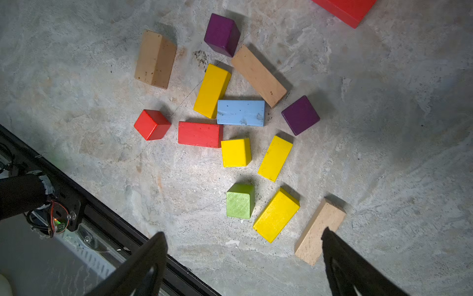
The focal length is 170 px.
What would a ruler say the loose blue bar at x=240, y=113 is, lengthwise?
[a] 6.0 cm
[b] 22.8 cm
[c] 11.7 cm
[a]
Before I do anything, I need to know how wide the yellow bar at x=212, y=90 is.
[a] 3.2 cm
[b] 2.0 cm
[a]
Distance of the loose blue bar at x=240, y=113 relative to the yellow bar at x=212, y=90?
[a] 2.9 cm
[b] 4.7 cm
[b]
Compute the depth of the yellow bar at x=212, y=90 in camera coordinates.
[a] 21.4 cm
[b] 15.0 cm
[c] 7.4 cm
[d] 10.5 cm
[a]
